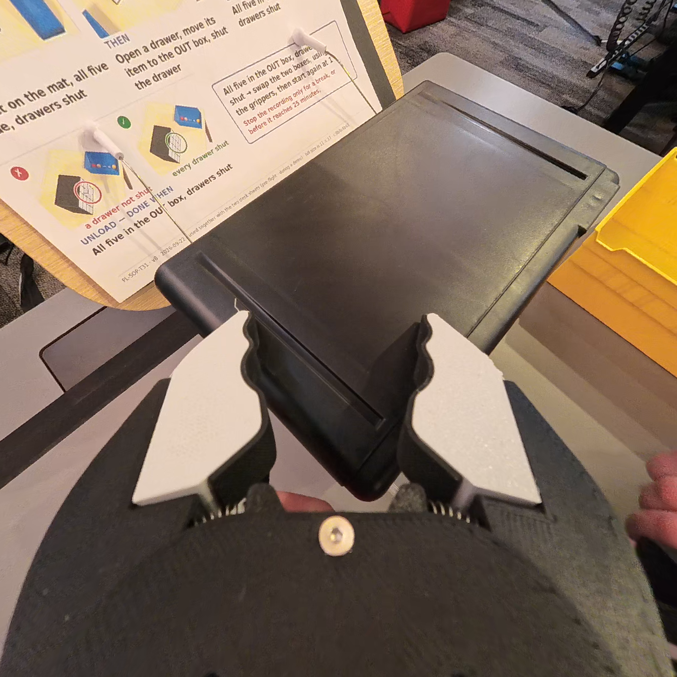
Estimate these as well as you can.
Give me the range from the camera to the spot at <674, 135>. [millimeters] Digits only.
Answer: 1546
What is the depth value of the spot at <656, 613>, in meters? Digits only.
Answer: 0.044
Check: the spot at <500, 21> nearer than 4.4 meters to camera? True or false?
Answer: True.
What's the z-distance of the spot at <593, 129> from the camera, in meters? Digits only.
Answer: 0.543
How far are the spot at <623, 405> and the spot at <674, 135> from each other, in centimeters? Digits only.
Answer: 224.2
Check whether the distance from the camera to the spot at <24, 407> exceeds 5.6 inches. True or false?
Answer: True.
